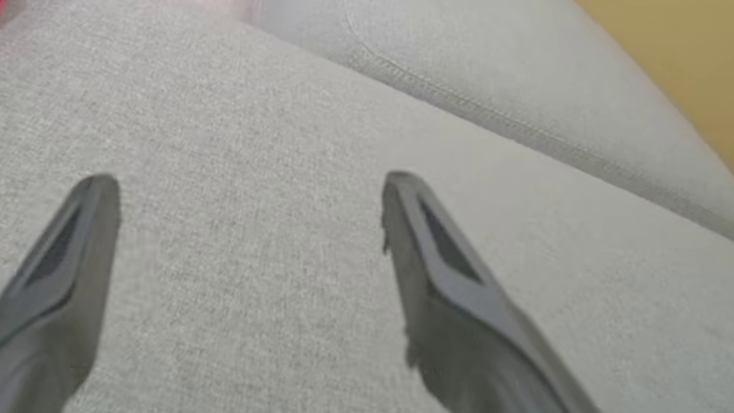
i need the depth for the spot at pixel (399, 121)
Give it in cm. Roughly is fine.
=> 42 cm
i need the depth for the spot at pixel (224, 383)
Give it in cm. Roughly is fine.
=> 21 cm
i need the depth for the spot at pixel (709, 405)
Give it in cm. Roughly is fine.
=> 34 cm
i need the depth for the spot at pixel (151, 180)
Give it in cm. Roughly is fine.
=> 25 cm
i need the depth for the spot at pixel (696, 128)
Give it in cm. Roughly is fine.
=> 102 cm
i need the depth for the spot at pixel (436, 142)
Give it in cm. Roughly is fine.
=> 42 cm
